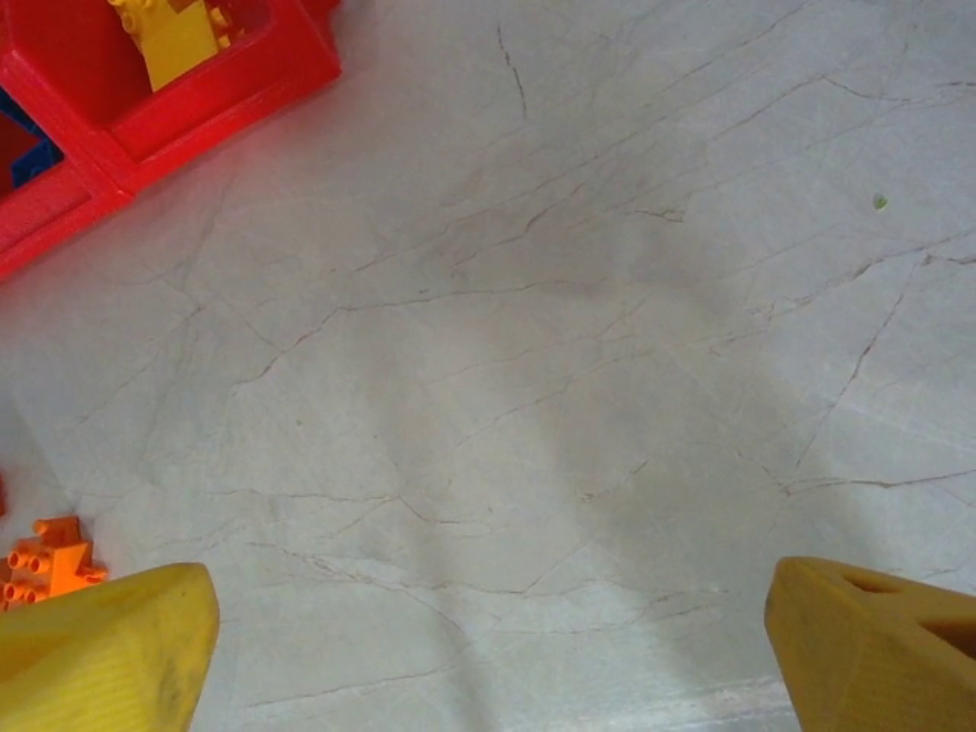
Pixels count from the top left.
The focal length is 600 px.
How far is the orange lego at (49, 565) from my fingertips? Tell me briefly.
Answer:
About 0.300 m straight-line.
Must the jaws be moved left so they line up with the yellow lego at (177, 34)?
Answer:
Yes.
From the fingertips, how far forward (along the gripper axis) is the yellow lego at (177, 34)? Tell me briefly.
Answer:
0.237 m.
